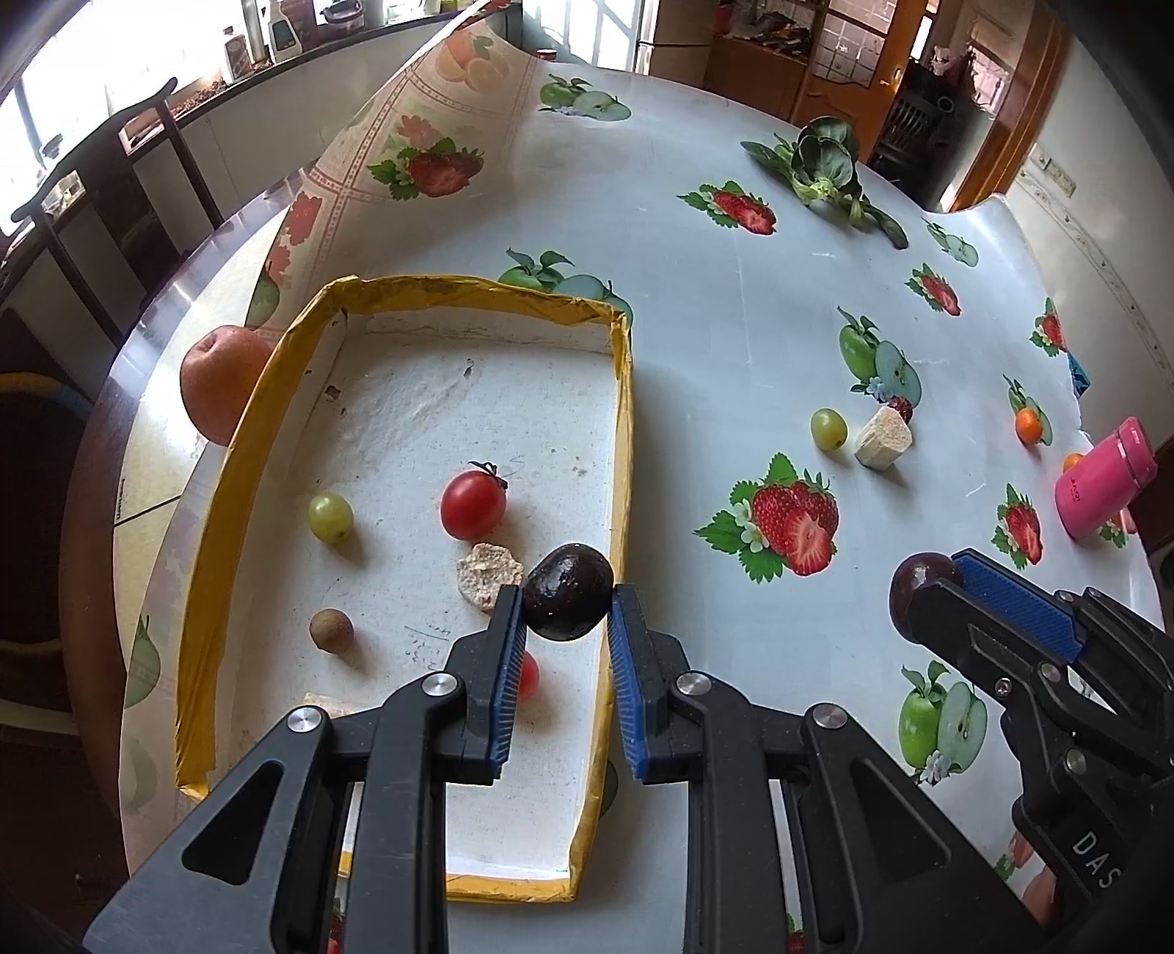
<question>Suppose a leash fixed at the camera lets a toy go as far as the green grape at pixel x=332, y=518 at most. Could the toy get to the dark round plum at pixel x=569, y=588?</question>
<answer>yes</answer>
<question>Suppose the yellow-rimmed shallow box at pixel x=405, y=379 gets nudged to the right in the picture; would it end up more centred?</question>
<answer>yes</answer>
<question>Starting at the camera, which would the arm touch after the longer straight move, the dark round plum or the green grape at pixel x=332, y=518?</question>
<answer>the green grape</answer>
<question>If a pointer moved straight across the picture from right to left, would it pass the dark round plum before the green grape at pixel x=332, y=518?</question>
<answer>yes</answer>
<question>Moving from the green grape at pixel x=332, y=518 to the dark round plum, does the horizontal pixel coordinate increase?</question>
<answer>yes</answer>
